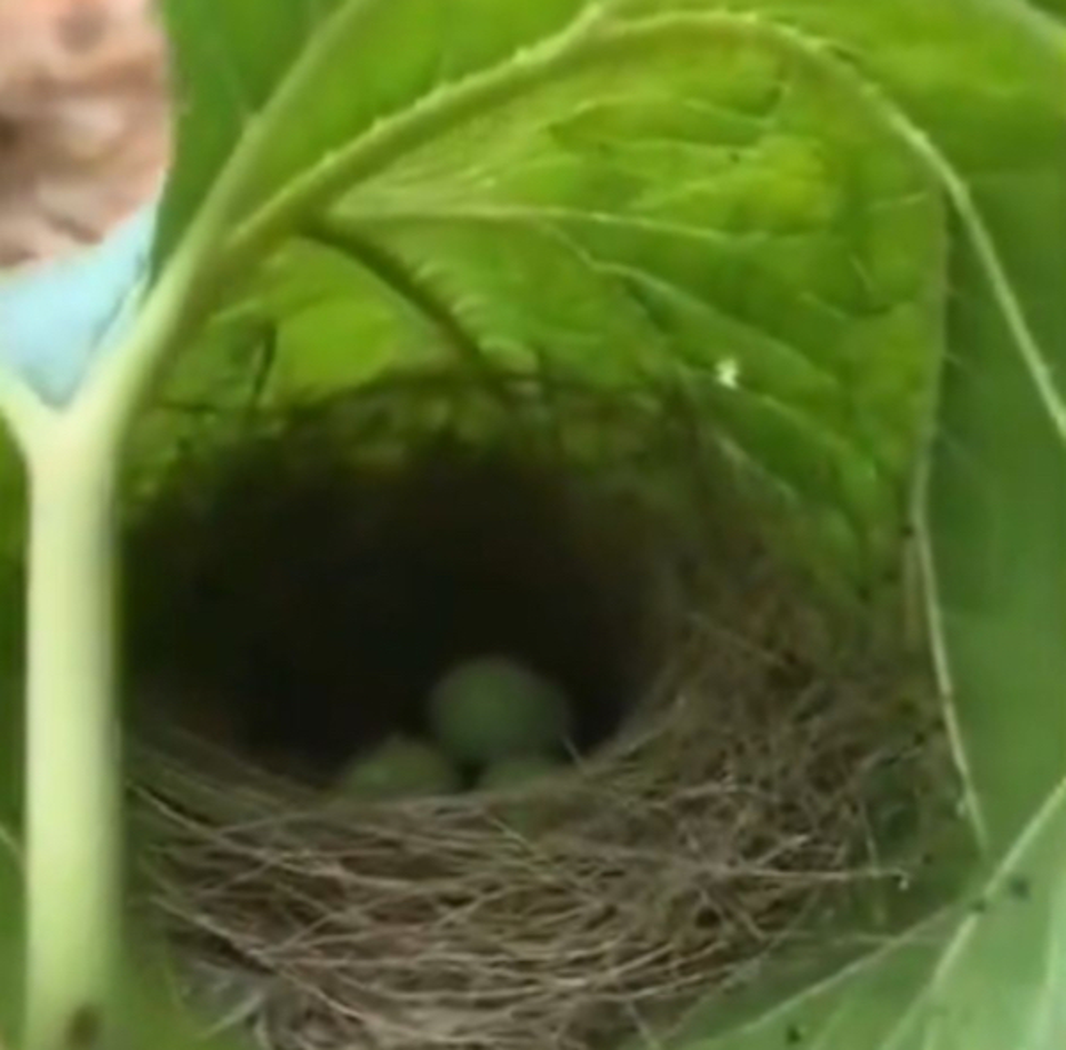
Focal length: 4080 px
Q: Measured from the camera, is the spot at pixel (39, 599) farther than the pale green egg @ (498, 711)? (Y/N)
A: N
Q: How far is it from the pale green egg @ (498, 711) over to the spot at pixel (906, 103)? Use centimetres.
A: The distance is about 7.4 cm.
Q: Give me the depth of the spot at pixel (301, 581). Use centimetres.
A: It's roughly 39.3 cm from the lens.
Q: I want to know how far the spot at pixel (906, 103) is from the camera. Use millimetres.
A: Roughly 338 mm.
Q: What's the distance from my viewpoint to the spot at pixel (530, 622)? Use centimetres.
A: The depth is 40.1 cm.
